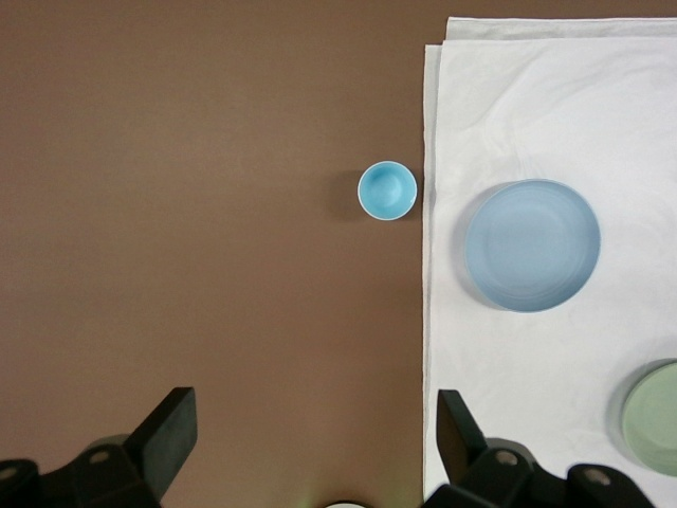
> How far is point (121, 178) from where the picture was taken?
627 mm
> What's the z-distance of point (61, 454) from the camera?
712 mm
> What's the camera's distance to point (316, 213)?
625 mm
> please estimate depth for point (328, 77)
590 mm
